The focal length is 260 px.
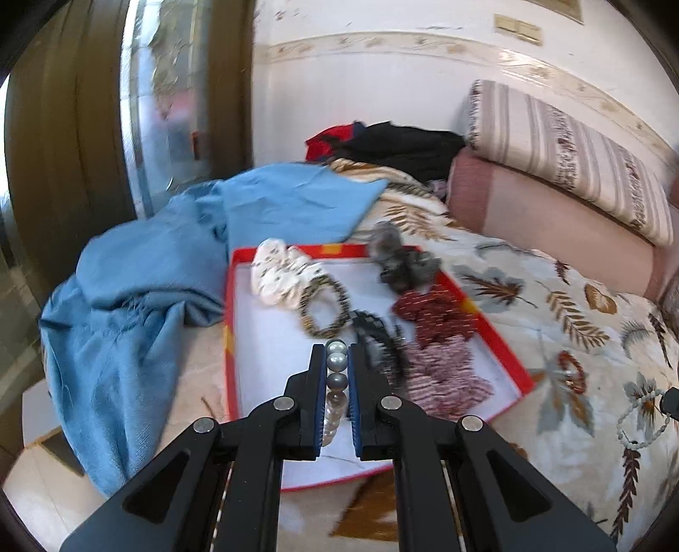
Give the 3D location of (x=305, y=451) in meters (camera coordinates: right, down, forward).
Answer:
(-0.010, 0.050, 0.067)

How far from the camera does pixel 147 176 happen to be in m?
0.654

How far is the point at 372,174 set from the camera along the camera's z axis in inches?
25.17

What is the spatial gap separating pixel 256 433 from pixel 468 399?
7.23 inches

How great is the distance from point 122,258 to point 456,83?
1.001 meters

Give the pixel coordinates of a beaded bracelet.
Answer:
(325, 308)

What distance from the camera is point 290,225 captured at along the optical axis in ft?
1.405

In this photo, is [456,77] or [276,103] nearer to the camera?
[456,77]

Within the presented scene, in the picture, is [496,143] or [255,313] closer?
[255,313]

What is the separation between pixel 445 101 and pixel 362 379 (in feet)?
3.070

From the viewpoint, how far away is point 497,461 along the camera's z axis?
0.162 feet

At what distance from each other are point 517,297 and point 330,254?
30.0cm

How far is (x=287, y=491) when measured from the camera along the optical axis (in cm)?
13.5

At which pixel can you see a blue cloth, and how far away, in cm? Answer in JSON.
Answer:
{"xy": [149, 289], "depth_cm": 21.4}

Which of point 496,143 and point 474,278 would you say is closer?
point 474,278

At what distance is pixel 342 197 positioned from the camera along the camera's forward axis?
0.540 meters

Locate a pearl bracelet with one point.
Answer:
(335, 382)

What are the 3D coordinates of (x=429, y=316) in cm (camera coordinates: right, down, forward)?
(9.1, 3.2, 24.7)

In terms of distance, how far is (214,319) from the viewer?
0.835ft

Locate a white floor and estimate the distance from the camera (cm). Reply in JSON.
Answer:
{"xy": [272, 340], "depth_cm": 23.4}

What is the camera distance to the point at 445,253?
43.3 centimetres
